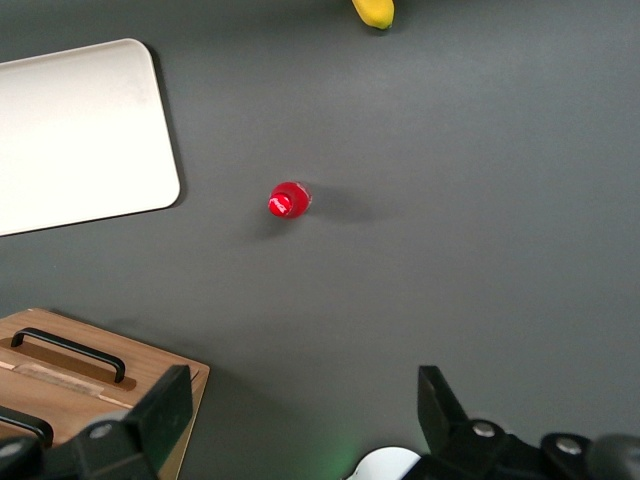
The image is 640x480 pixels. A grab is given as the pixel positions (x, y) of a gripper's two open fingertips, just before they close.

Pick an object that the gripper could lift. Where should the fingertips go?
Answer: [[276, 181], [298, 221]]

